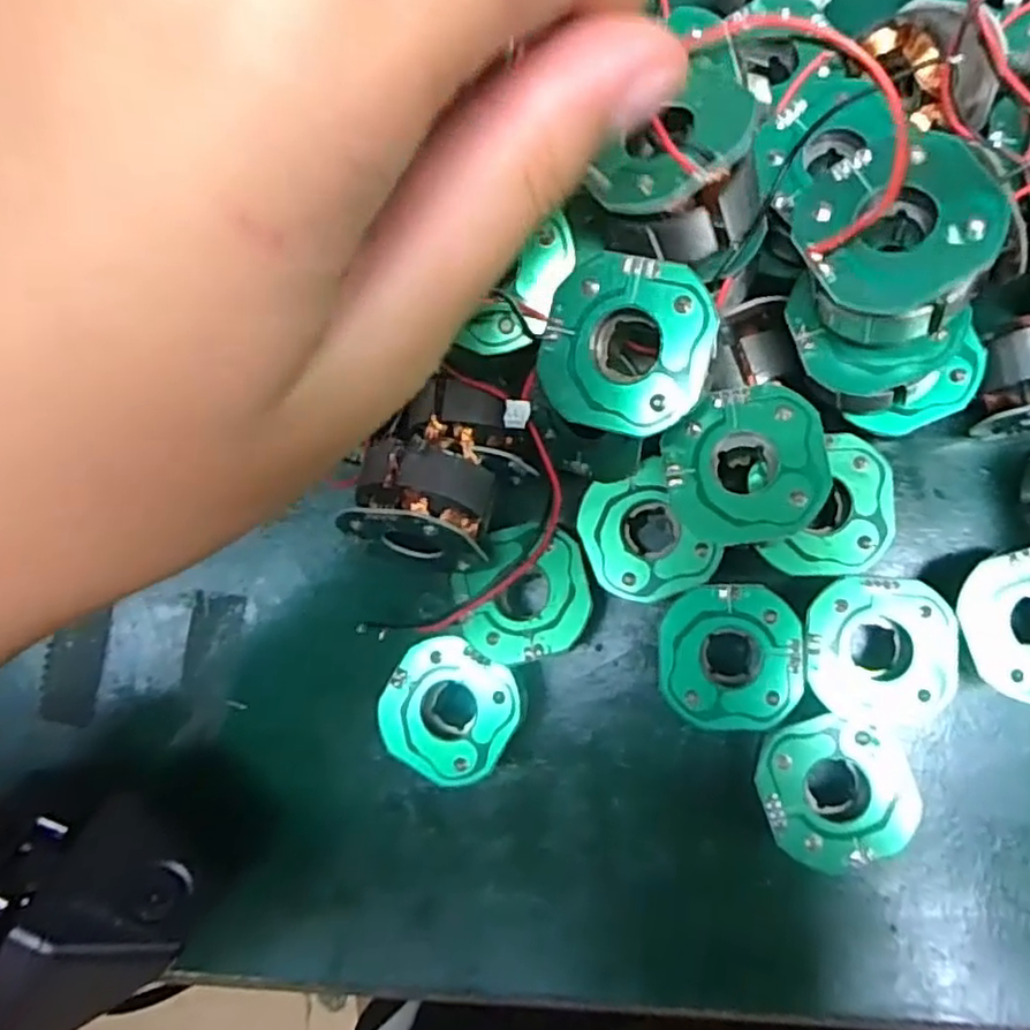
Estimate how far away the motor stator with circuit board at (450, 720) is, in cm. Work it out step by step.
Opposite edges: (391, 674), (505, 748)
True span: about 3.2 cm
Span in the image = sqrt((505 - 391)^2 + (748 - 674)^2) = 136 px
Focal length: about 770 px
Depth = focal length * true span / span in the image = 770 * 3.2 / 136 = 18.1 cm
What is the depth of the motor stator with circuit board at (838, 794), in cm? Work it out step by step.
Opposite edges: (813, 717), (863, 866)
True span: about 3.4 cm
Span in the image = sqrt((863 - 813)^2 + (866 - 717)^2) = 157 px
Depth = focal length * true span / span in the image = 770 * 3.4 / 157 = 16.7 cm
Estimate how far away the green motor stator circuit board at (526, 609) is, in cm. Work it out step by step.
Opposite edges: (521, 524), (521, 664)
True span: about 3.3 cm
Span in the image = 664 - 524 = 140 px
Depth = focal length * true span / span in the image = 770 * 3.3 / 140 = 18.1 cm
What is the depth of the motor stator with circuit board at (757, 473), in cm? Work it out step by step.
Opposite edges: (663, 461), (829, 461)
True span: about 3.4 cm
Span in the image = 829 - 663 = 166 px
Depth = focal length * true span / span in the image = 770 * 3.4 / 166 = 15.8 cm
